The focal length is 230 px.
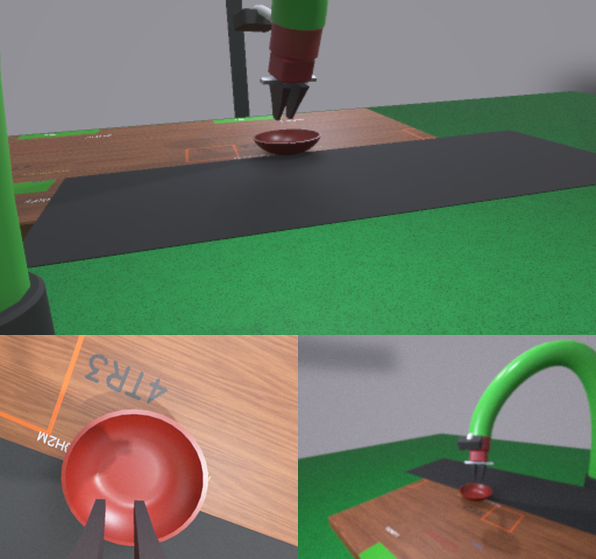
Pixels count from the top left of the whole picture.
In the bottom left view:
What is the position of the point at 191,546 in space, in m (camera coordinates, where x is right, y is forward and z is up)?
(0.034, 0.208, -0.083)

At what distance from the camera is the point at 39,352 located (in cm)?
15.7

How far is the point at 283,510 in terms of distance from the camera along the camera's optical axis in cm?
20.5

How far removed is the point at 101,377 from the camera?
16.5 centimetres

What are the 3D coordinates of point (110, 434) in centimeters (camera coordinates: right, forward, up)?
(-2.9, 16.9, 0.9)

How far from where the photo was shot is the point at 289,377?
17.6 cm

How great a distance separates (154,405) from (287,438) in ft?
0.33

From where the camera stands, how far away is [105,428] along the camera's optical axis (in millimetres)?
162

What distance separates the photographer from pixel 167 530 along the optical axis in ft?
0.58

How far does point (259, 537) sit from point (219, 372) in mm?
136

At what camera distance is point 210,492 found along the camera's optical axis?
7.74 inches

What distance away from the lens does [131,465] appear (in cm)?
18.0
